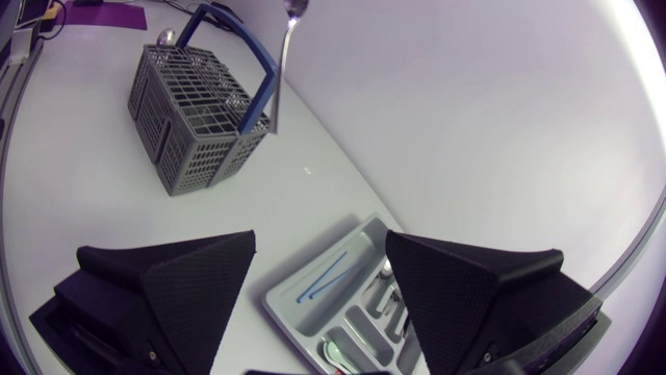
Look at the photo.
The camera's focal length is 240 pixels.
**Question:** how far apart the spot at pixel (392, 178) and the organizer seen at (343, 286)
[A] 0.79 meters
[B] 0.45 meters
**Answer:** B

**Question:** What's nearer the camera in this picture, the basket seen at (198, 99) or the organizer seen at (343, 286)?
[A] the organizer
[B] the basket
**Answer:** B

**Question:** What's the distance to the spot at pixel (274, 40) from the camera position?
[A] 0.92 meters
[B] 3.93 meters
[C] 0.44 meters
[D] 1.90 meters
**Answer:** A

